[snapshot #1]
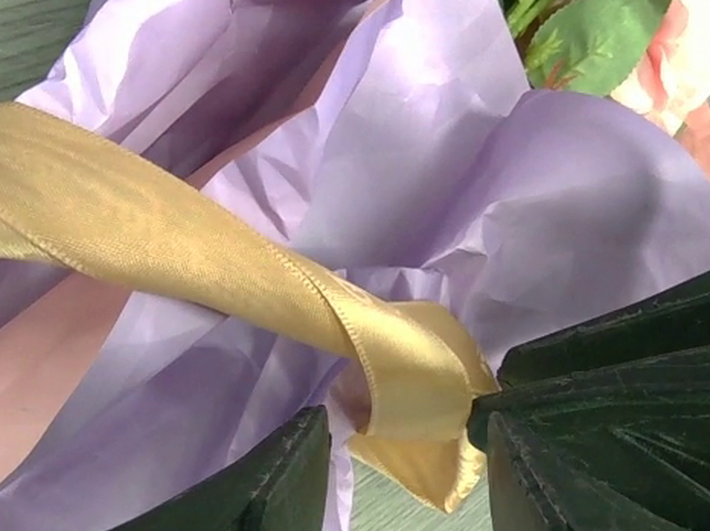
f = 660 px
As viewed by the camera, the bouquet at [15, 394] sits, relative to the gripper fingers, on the left.
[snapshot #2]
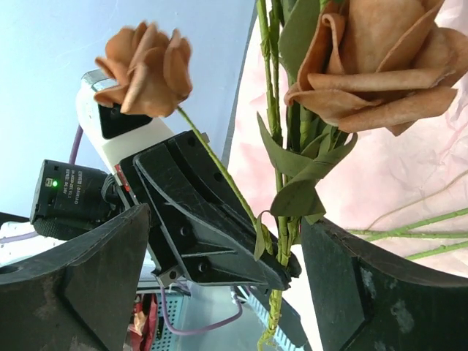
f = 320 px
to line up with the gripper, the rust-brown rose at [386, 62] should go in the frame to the left.
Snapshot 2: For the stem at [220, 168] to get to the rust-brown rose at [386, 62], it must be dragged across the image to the right.
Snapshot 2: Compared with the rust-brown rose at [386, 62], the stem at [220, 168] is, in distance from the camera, farther.
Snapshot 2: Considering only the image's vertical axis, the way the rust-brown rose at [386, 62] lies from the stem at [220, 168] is up.
